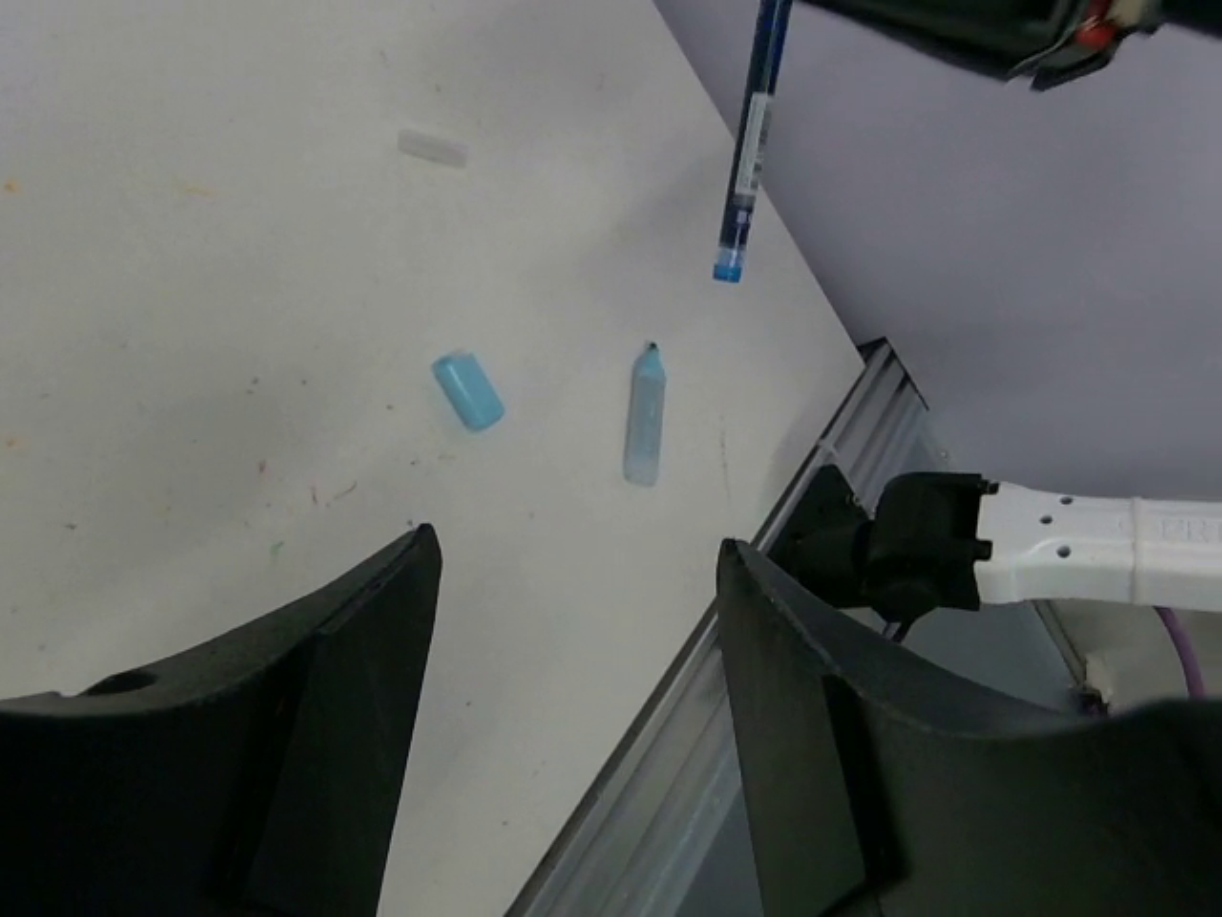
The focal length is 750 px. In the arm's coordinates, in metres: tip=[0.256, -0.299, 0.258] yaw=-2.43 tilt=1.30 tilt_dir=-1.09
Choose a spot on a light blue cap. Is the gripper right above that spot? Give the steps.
Light blue cap: at (468, 390)
Going straight down, the gripper lands at: (252, 641)
Gap right in the image ≈ 0.087 m
Gap up in the image ≈ 0.140 m
Image right, in the arm's axes = (cos(yaw), sin(yaw)) = (cos(-2.43), sin(-2.43)) = (-0.757, -0.653)
Image up, in the arm's axes = (-sin(yaw), cos(yaw)) = (0.653, -0.757)
Move = gap right * image right + gap up * image up = 0.087 * (-0.757, -0.653) + 0.140 * (0.653, -0.757) = (0.026, -0.163) m
Goal = tip + move = (0.256, -0.299) + (0.026, -0.163) = (0.282, -0.462) m
Length of the move = sqrt(0.026^2 + (-0.163)^2) = 0.165 m
Lined up (within 0.02 m)? 0.165 >= 0.02, so no
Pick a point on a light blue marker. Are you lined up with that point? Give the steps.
Light blue marker: at (646, 415)
Going straight down, the gripper lands at: (252, 641)
Gap right in the image ≈ 0.229 m
Gap up in the image ≈ 0.169 m
Image right, in the arm's axes = (cos(yaw), sin(yaw)) = (cos(-2.43), sin(-2.43)) = (-0.757, -0.653)
Image up, in the arm's axes = (-sin(yaw), cos(yaw)) = (0.653, -0.757)
Move = gap right * image right + gap up * image up = 0.229 * (-0.757, -0.653) + 0.169 * (0.653, -0.757) = (-0.063, -0.277) m
Goal = tip + move = (0.256, -0.299) + (-0.063, -0.277) = (0.193, -0.576) m
Length of the move = sqrt((-0.063)^2 + (-0.277)^2) = 0.284 m
Lined up (within 0.02 m)? 0.284 >= 0.02, so no
